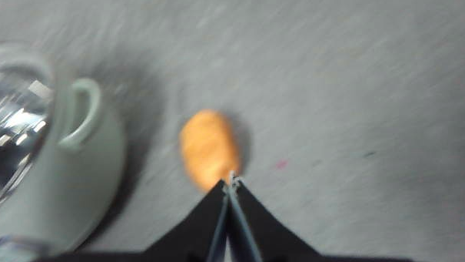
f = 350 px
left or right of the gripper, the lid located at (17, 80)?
Left
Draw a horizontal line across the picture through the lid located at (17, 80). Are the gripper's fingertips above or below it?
Below
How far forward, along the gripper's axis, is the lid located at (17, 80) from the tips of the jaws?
0.303 m
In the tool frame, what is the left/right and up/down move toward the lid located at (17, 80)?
Left by 0.265 m / down by 0.038 m
